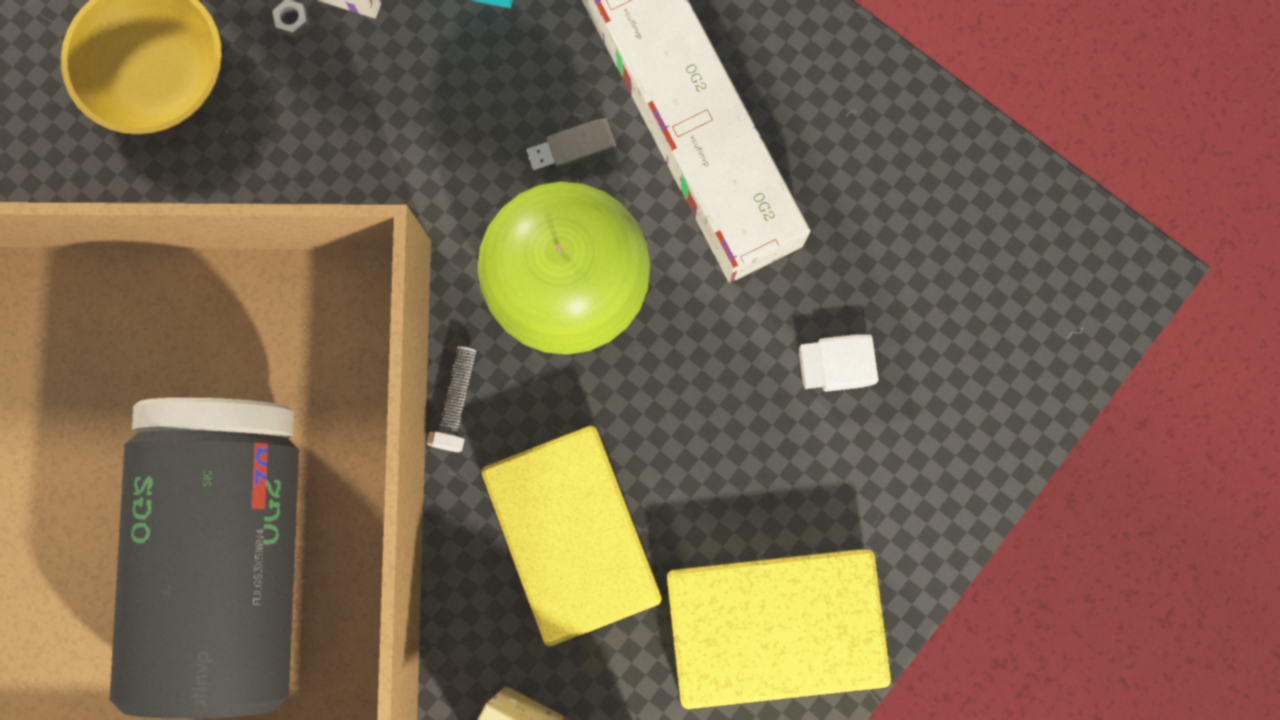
The camera is separated from the plug at pixel (573, 146) by 73.4 cm.
In camera coordinates, the sponge at pixel (778, 628) has a depth of 67.5 cm.
The distance from the camera to the bolt at pixel (454, 403) is 71.1 cm.
As the crow flies, the spot at pixel (926, 233) to the bolt at pixel (454, 403) is 25.9 cm.
The camera is separated from the spot at pixel (282, 384) by 72.2 cm.
The spot at pixel (977, 89) is more remote from the camera than the spot at pixel (519, 334) by 84.1 cm.
